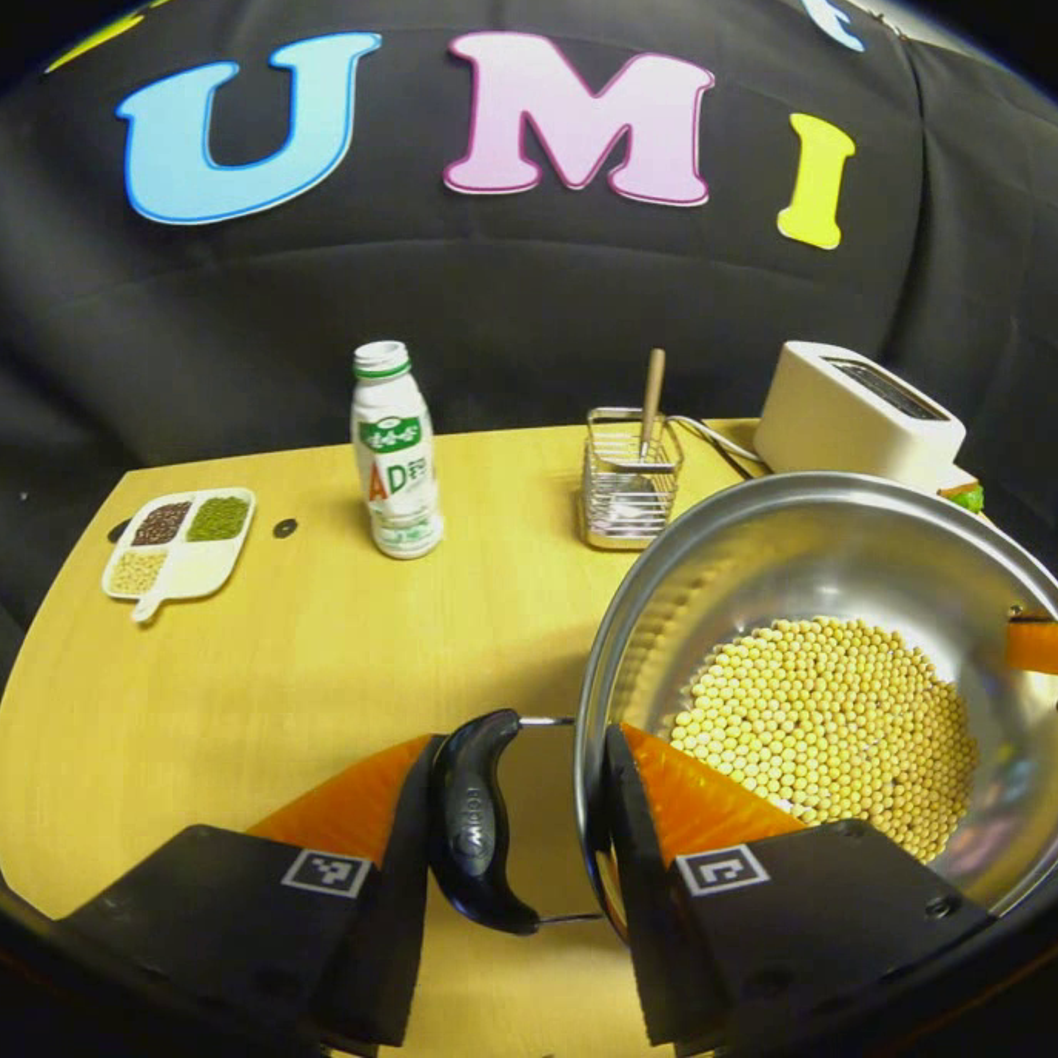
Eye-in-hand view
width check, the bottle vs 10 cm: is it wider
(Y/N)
N.
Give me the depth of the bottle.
It's 34.3 cm away.
